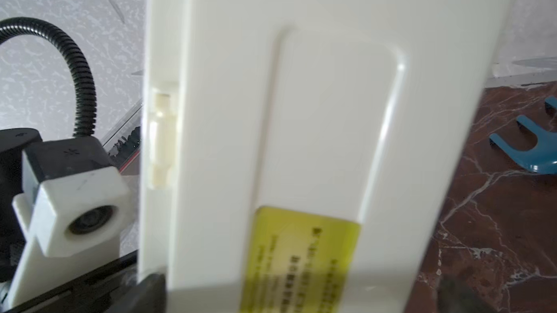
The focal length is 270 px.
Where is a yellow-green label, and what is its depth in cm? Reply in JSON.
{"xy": [302, 245], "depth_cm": 8.0}
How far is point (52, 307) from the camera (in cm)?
14.0
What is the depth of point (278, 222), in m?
0.078
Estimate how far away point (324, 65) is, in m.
0.065
